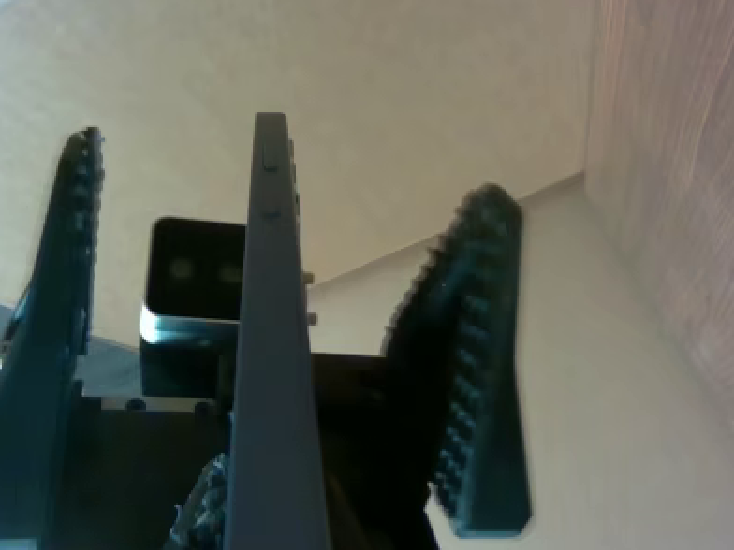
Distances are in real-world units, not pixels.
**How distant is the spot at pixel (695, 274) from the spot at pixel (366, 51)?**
17 in.

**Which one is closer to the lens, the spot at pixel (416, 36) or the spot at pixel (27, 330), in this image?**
The spot at pixel (27, 330).

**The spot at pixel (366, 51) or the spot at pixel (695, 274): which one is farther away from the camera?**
The spot at pixel (695, 274).

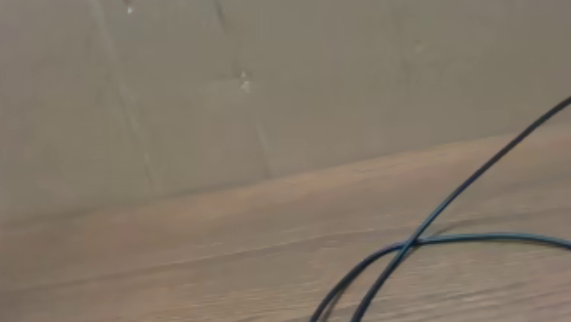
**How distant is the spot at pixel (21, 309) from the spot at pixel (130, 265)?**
4 in.

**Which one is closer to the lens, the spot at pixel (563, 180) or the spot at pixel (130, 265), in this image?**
The spot at pixel (563, 180).

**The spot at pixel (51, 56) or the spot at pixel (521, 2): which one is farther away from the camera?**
The spot at pixel (51, 56).

